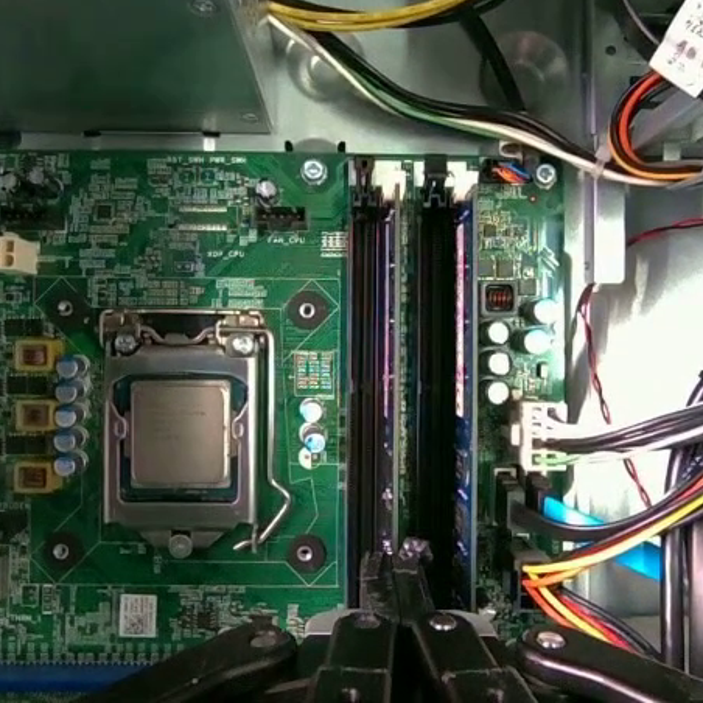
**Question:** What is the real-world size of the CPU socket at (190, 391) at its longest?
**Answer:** 7.1 cm

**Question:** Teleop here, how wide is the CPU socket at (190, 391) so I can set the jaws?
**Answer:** 5.0 cm

